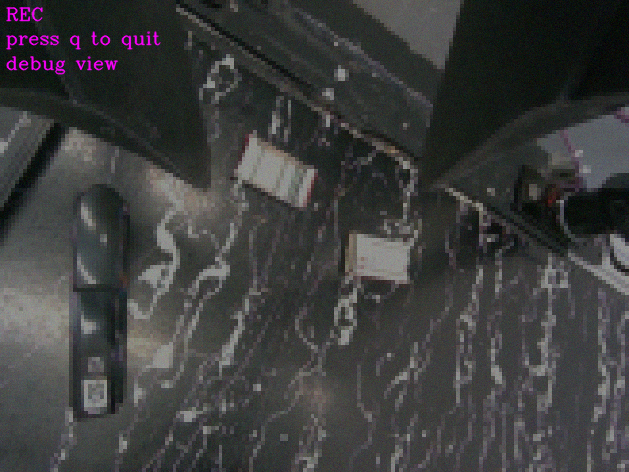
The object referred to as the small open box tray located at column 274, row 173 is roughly 0.067 metres long.
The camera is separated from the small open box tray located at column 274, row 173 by 0.343 metres.
